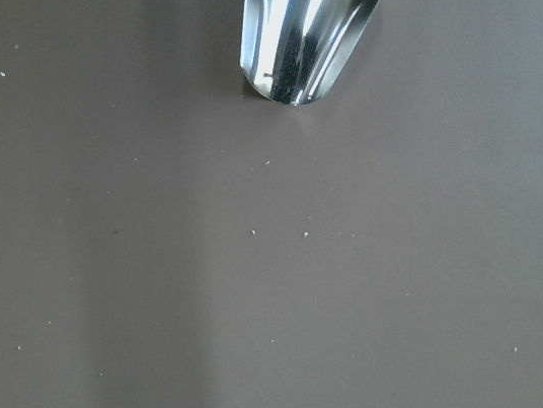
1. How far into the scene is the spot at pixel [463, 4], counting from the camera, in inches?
The spot at pixel [463, 4] lies at roughly 14.1 in from the camera.
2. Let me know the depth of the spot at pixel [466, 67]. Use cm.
The depth of the spot at pixel [466, 67] is 36.0 cm.
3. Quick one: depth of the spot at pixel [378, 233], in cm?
The range from the camera to the spot at pixel [378, 233] is 36.5 cm.
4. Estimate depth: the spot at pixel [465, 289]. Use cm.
The camera is separated from the spot at pixel [465, 289] by 36.8 cm.
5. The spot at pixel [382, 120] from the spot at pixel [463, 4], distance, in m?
The distance from the spot at pixel [382, 120] to the spot at pixel [463, 4] is 0.106 m.
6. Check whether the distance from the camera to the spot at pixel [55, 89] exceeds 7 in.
Yes.
